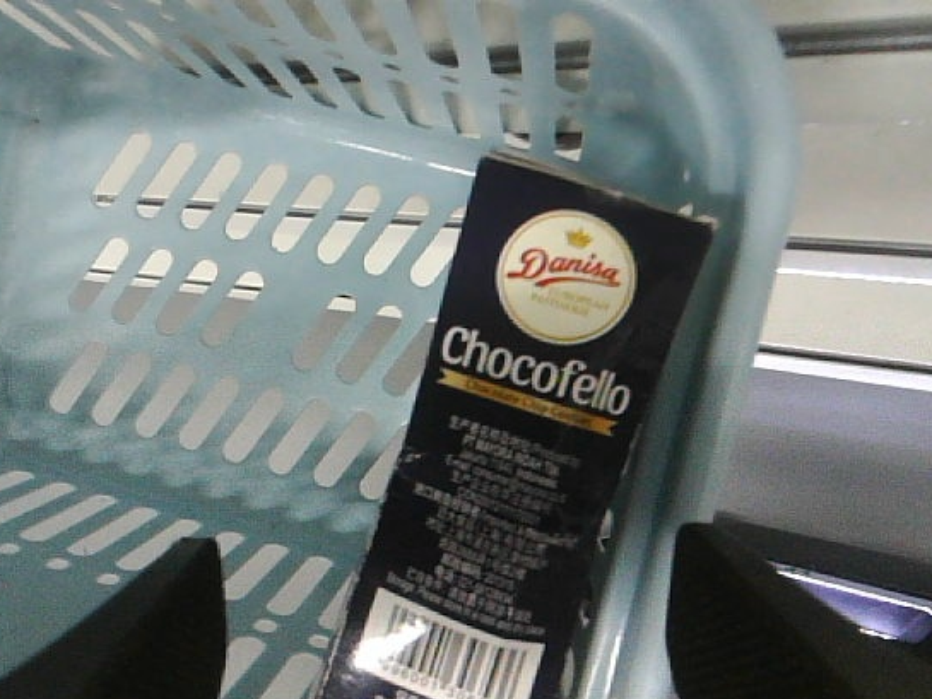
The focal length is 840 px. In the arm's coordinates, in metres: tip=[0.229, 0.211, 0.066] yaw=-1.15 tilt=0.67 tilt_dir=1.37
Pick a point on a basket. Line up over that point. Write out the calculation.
Basket: pixel (151, 342)
Where the gripper would land: (525, 558)
Offset right in the picture ≈ -0.197 m
Offset up in the picture ≈ 0.041 m
Picture right, in the arm's axes = (cos(yaw), sin(yaw)) = (cos(-1.15), sin(-1.15)) = (0.408, -0.913)
Picture up, in the arm's axes = (-sin(yaw), cos(yaw)) = (0.913, 0.408)
Move = offset right * picture right + offset up * picture up = -0.197 * (0.408, -0.913) + 0.041 * (0.913, 0.408) = (-0.043, 0.197) m
New position = tip + move = (0.229, 0.211) + (-0.043, 0.197) = (0.186, 0.408) m
Distance to move = sqrt((-0.043)^2 + 0.197^2) = 0.202 m
Lined up to begin with (within 0.02 m)? 0.202 >= 0.02, so no
